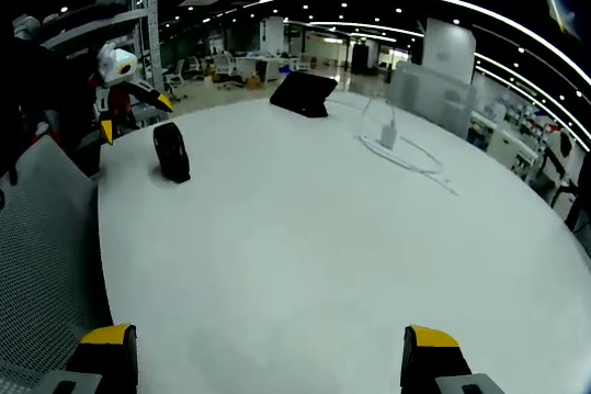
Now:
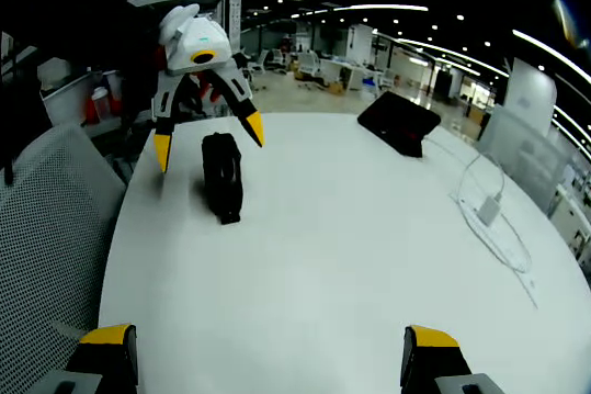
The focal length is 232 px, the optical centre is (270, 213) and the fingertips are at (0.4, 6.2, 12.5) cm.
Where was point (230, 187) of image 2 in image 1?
[179, 158]
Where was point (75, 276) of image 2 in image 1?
[70, 262]
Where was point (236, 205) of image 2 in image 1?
[185, 169]
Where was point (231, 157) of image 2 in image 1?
[177, 135]
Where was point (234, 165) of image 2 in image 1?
[179, 140]
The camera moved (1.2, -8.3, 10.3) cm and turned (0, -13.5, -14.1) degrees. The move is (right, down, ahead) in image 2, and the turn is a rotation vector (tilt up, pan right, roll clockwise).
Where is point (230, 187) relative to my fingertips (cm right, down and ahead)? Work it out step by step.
Same point in image 1: (179, 158)
Lens distortion: too large to triangulate
Depth: about 27.7 cm
Right of the camera = (x - centre x) * depth / focal length = (230 - 270) * 27.7 / 232 = -4.8 cm
Down from the camera = (y - centre y) * depth / focal length = (187 - 213) * 27.7 / 232 = -3.1 cm
Offset = (right, down, depth) - fingertips = (-4.8, -3.1, 27.7) - (0.4, 6.2, 12.5) = (-5.2, -9.3, 15.2) cm
Between the fingers? no
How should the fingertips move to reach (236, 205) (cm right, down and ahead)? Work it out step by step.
Same point in image 1: (185, 169)
Lens distortion: too large to triangulate
Depth: about 28.1 cm
Right of the camera = (x - centre x) * depth / focal length = (236 - 270) * 28.1 / 232 = -4.1 cm
Down from the camera = (y - centre y) * depth / focal length = (205 - 213) * 28.1 / 232 = -1.0 cm
Offset = (right, down, depth) - fingertips = (-4.1, -1.0, 28.1) - (0.4, 6.2, 12.5) = (-4.5, -7.2, 15.6) cm
Between the fingers? no
